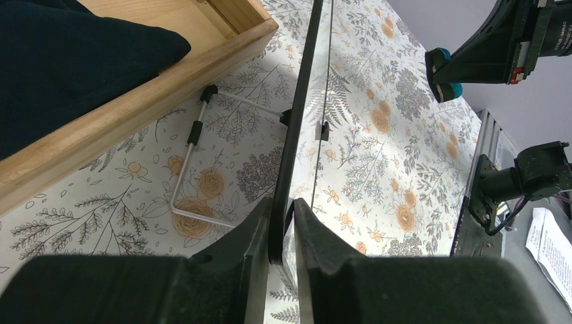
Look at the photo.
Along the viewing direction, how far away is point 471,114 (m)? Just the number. 0.741
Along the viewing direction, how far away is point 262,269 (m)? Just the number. 0.096
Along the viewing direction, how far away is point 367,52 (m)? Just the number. 0.573
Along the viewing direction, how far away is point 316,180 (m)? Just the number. 0.380
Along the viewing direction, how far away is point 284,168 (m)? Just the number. 0.121
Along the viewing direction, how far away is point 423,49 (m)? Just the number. 0.732
